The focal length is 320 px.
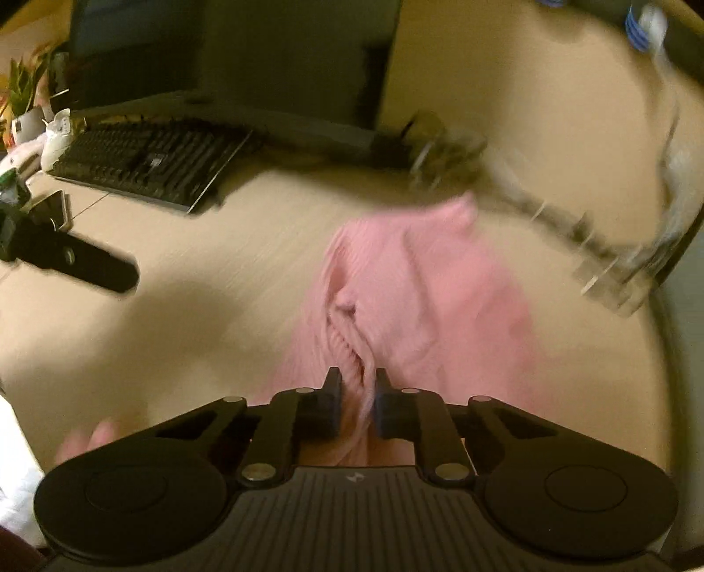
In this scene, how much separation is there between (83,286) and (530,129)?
22.38 inches

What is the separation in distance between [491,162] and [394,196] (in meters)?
0.15

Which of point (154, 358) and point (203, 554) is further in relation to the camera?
point (154, 358)

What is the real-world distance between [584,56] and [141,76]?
0.55 metres

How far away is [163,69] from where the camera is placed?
10.18 inches

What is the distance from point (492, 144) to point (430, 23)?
0.610 feet

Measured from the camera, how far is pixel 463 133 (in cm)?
38.9

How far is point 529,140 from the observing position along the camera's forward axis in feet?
1.17

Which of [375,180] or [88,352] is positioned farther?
[375,180]

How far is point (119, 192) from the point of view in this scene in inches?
13.29

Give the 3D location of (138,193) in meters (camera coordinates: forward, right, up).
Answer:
(0.333, -0.282, 0.129)

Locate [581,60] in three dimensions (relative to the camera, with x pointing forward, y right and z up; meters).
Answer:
(0.257, 0.278, 0.295)

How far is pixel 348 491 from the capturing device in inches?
2.07

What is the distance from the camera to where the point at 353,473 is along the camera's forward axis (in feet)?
0.19

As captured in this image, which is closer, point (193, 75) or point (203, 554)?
point (203, 554)

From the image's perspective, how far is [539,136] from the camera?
349 mm

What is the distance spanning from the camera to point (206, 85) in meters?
0.26

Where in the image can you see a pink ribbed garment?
(431,286)
